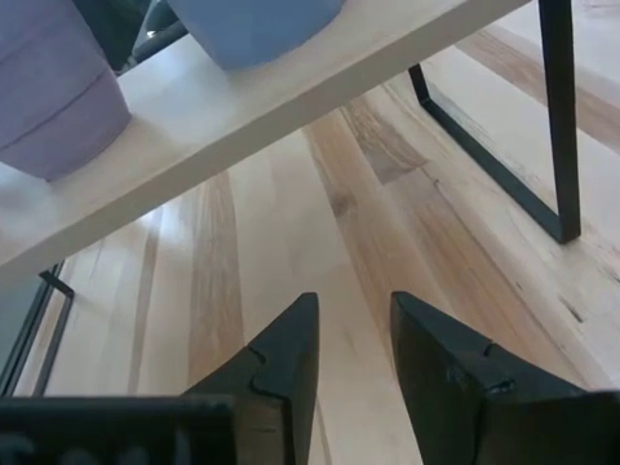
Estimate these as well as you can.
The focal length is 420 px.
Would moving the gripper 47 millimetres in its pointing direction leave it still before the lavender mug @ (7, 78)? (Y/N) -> Y.
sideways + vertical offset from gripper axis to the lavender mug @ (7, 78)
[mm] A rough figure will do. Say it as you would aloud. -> One hundred thirty-seven millimetres to the left, then fifty-seven millimetres up.
